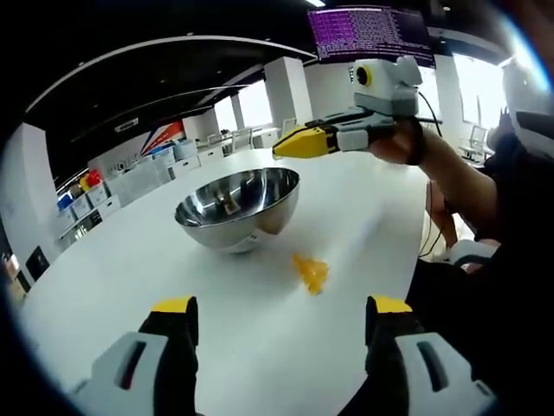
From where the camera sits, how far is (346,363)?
0.11 metres

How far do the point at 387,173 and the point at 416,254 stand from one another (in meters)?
0.33

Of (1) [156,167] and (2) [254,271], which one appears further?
(1) [156,167]

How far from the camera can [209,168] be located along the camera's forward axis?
0.97 m

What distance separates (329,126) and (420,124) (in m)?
0.13

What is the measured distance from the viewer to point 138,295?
21.2 centimetres

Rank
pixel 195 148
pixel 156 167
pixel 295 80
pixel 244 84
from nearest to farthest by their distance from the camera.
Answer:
1. pixel 156 167
2. pixel 195 148
3. pixel 295 80
4. pixel 244 84

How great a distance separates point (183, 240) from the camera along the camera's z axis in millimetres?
343

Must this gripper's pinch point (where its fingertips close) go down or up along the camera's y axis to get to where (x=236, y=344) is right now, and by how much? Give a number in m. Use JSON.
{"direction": "down", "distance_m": 0.084}

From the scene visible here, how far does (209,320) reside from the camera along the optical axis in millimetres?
175

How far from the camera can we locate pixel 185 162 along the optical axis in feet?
6.95

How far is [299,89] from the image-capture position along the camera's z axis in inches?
139.48

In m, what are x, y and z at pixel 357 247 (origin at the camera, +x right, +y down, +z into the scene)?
(0.105, 0.050, 0.242)

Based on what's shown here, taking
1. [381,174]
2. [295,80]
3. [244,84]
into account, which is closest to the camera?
[381,174]

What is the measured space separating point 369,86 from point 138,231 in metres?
0.64

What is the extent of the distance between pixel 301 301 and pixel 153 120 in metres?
7.23

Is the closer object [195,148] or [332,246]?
[332,246]

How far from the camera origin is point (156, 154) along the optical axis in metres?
1.79

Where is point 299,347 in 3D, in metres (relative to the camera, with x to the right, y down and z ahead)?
(0.015, 0.127, 0.136)

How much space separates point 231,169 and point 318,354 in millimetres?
812

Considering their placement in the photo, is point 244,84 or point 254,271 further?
point 244,84

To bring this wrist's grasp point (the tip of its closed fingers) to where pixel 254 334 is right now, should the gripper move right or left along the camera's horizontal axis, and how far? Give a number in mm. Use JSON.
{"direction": "left", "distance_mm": 27}

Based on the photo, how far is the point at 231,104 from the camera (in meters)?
5.22

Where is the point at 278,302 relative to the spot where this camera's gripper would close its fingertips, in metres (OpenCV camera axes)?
(-0.003, 0.051, 0.065)

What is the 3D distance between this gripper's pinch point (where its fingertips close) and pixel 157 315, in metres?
0.09

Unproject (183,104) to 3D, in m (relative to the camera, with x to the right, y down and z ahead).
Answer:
(-3.470, -3.747, 4.911)

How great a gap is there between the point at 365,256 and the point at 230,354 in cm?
20.1
